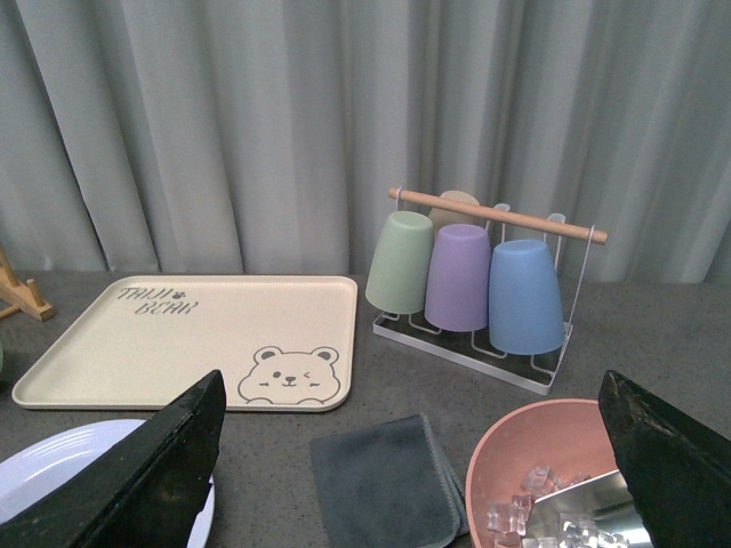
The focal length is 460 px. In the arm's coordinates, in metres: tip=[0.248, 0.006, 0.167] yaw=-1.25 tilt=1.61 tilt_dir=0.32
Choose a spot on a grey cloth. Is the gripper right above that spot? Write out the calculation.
Grey cloth: at (384, 485)
Going straight down, the gripper lands: below the image
Offset right in the image ≈ -0.001 m
Offset up in the image ≈ 0.191 m
Image right, in the arm's axes = (cos(yaw), sin(yaw)) = (cos(-1.25), sin(-1.25)) = (0.315, -0.949)
Image up, in the arm's axes = (-sin(yaw), cos(yaw)) = (0.949, 0.315)
Move = offset right × image right + offset up × image up = -0.001 × (0.315, -0.949) + 0.191 × (0.949, 0.315) = (0.181, 0.061) m
Goal = tip + move = (0.248, 0.006) + (0.181, 0.061) = (0.429, 0.067) m
Distance to move = √(0.181² + 0.061²) = 0.191 m
Lined up (within 0.02 m)? 0.191 ≥ 0.02, so no
